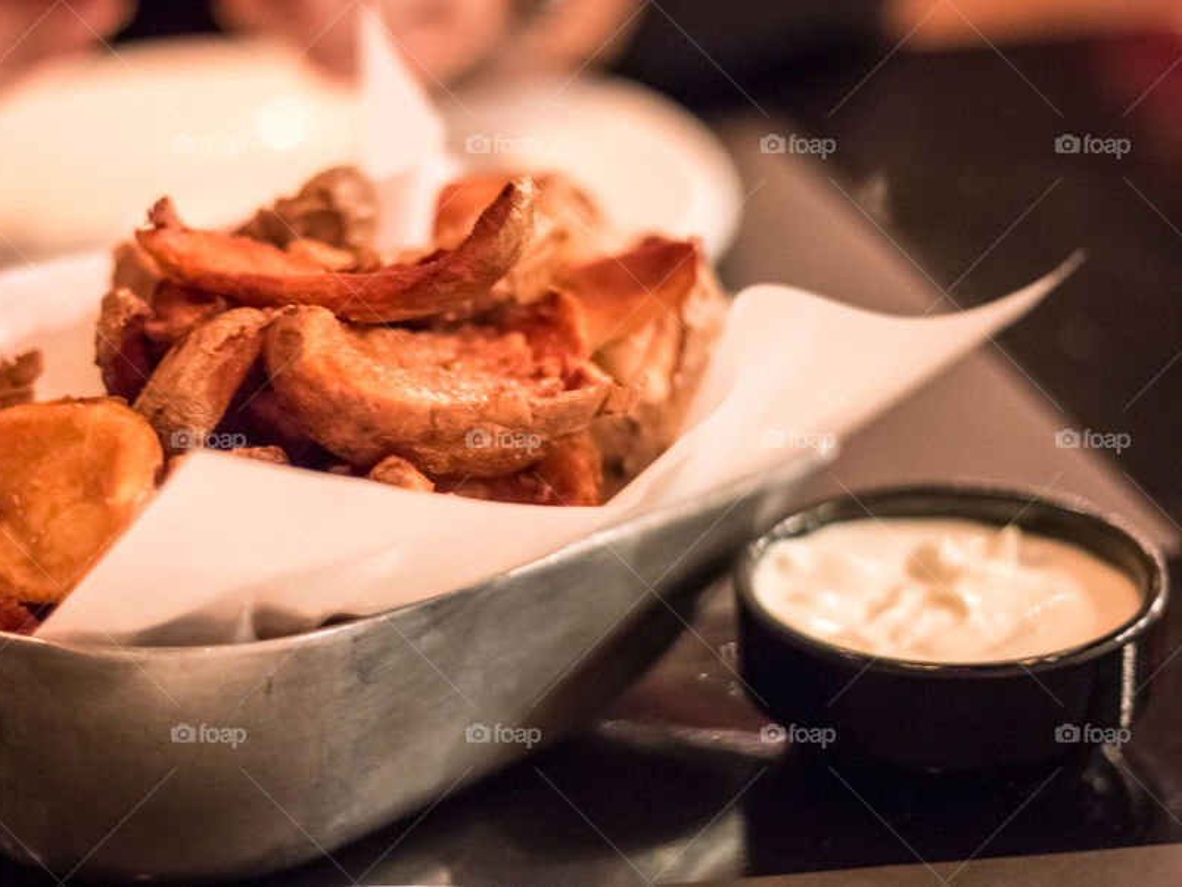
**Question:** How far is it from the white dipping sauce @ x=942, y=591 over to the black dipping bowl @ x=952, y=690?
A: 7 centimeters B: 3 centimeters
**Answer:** B

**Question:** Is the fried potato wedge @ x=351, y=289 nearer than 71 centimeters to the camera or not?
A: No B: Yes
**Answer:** B

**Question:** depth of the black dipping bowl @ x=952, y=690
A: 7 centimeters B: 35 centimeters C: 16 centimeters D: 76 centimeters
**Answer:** B

